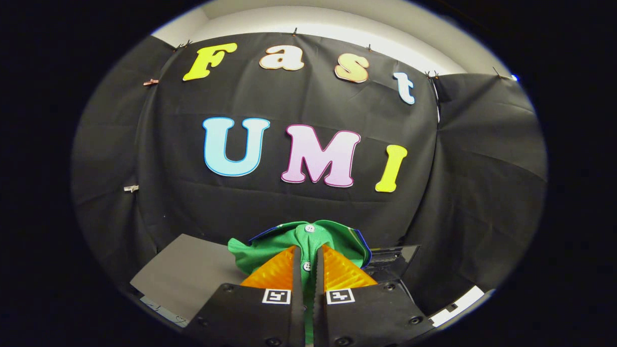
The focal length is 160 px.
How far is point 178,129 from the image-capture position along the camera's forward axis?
0.586 meters

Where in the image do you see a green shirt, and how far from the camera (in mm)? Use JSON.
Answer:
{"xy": [307, 238], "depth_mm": 151}

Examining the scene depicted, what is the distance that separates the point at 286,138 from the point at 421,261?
1253mm

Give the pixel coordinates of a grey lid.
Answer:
[186,278]

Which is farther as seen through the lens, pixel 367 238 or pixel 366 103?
pixel 367 238

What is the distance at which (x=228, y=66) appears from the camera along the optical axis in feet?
1.835

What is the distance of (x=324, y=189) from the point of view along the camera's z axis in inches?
30.45

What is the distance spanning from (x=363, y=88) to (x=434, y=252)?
4.017 feet

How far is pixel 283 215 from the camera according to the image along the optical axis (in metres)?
0.772

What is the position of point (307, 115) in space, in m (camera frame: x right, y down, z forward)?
(-0.003, -0.300, 0.689)

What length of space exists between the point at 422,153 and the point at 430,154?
0.269 feet

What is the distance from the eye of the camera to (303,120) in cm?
69.1

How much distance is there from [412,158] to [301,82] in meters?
0.767

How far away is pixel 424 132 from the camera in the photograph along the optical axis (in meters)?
0.787

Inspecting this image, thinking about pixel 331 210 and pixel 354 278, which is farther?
pixel 331 210

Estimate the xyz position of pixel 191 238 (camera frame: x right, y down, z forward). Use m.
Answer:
(-0.412, 0.259, 0.409)

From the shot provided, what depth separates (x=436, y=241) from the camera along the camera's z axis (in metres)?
0.698

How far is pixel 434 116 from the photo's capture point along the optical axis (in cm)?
77.5

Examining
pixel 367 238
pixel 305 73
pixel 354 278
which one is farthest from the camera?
pixel 367 238
